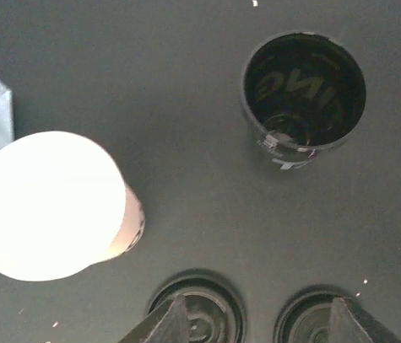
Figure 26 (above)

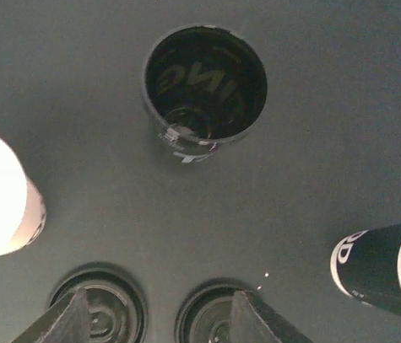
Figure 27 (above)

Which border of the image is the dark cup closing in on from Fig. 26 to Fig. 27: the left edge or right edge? left edge
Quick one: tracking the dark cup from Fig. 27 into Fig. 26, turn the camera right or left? right
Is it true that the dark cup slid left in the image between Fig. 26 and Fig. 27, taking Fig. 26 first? yes
